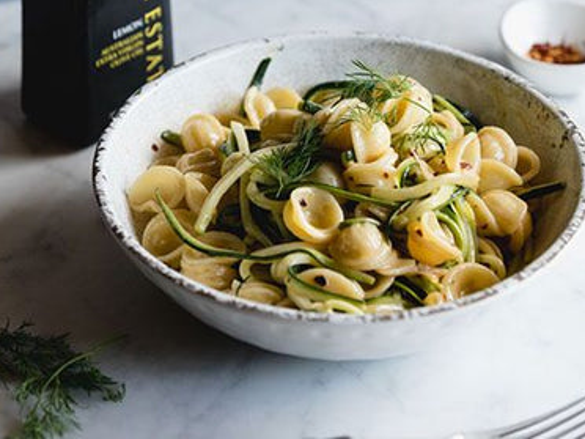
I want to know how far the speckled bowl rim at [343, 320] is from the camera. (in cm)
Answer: 77.8 cm
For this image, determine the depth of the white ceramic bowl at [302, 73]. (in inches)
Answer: 38.0 in
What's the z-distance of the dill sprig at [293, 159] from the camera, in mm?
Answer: 859 mm
